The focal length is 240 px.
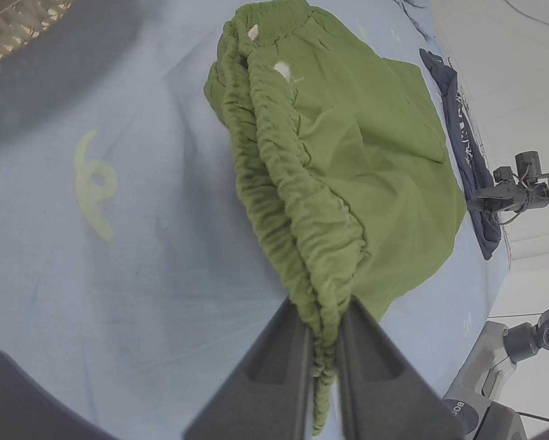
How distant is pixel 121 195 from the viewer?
0.364 feet

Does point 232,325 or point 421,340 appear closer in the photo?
point 232,325

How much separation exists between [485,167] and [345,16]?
1.951 ft

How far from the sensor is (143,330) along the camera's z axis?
0.108 m

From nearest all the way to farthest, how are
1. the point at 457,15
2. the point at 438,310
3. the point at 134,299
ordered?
the point at 134,299, the point at 438,310, the point at 457,15

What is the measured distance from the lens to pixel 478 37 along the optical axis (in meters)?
0.627

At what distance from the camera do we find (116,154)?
11.0 cm

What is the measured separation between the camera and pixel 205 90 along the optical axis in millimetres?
137

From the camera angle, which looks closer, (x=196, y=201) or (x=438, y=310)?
(x=196, y=201)

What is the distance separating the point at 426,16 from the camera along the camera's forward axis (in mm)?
544

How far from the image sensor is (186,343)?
118 millimetres

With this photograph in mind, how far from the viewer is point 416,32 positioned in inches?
21.87

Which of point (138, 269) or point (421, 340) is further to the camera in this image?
point (421, 340)

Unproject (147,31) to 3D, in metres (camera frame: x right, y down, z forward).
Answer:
(-0.092, -0.117, 0.118)

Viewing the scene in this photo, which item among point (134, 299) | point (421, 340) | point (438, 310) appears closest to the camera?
point (134, 299)

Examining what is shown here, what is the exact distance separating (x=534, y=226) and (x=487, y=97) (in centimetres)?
60.1

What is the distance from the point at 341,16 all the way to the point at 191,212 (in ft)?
1.166

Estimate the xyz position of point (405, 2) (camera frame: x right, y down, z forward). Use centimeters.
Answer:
(43.9, -76.2, 51.4)

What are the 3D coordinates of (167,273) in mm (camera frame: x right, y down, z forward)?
(-55, 28, 119)

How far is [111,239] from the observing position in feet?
0.351

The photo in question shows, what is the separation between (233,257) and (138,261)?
5.1 centimetres

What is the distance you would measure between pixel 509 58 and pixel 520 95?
19.6 cm

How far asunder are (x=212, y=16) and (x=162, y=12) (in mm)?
41
